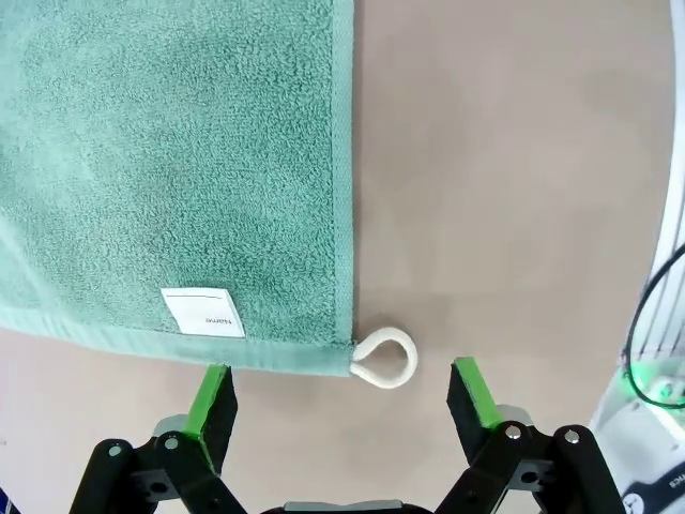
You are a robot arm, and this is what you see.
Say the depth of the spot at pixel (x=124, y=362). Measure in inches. approx. 7.4 inches
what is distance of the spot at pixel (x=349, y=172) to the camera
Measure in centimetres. approx. 14.6 centimetres
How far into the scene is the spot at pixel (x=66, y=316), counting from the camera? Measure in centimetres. approx. 17.9 centimetres
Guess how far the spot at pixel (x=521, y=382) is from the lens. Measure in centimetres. approx. 18.0 centimetres
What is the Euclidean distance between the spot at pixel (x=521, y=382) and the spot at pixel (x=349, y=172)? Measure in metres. approx. 0.136 metres
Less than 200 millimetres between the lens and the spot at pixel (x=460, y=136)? yes
